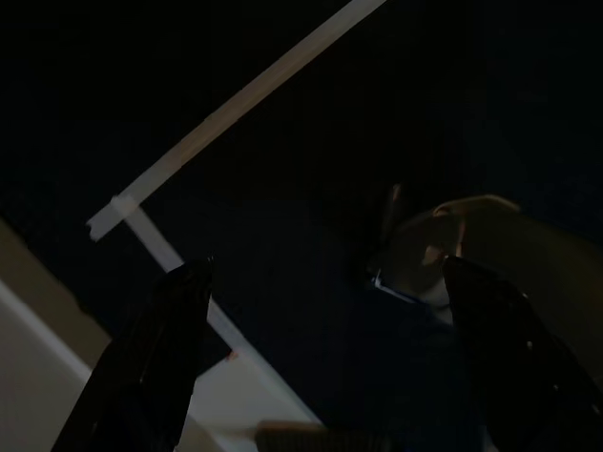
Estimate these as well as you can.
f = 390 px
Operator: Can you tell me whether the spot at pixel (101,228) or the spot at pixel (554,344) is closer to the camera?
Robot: The spot at pixel (554,344).
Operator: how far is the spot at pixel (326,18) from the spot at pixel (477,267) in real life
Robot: 58.5 centimeters.
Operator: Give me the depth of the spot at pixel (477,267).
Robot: 9.7 centimeters.
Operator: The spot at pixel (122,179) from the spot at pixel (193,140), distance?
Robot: 12.5 centimeters.
